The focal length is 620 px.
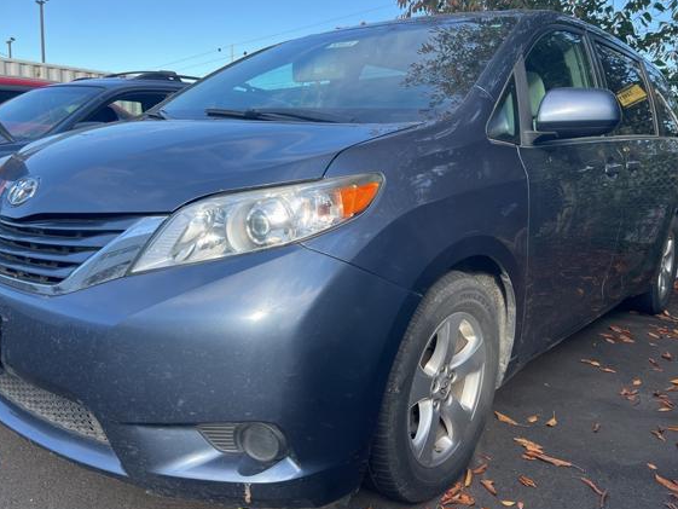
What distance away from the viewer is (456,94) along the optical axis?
2.19m

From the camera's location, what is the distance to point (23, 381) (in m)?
1.78

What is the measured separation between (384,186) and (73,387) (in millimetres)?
983

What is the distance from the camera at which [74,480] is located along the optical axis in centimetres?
209

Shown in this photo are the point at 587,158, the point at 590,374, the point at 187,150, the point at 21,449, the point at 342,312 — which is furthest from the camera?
the point at 590,374

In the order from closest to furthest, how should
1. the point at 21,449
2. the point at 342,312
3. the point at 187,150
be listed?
the point at 342,312 → the point at 187,150 → the point at 21,449

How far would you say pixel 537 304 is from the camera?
7.97ft

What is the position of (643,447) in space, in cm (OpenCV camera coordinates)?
(121, 77, 250)

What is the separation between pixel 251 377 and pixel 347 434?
1.05 feet

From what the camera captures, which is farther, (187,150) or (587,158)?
(587,158)

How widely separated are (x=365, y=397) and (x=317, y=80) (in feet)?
5.01

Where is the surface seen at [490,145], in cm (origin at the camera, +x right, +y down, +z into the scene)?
(52, -37, 214)

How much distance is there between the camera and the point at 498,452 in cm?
240

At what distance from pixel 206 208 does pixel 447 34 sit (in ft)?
5.00

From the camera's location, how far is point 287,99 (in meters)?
2.50

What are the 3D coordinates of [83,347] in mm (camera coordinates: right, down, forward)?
(-648, 236, 1547)

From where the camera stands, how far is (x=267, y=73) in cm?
286

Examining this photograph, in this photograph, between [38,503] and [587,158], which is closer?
[38,503]

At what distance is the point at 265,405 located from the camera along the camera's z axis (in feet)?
4.90

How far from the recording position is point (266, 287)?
1.49 meters

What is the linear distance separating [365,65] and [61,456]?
1.86 metres

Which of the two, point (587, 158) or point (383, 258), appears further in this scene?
point (587, 158)

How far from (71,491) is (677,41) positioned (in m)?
6.80
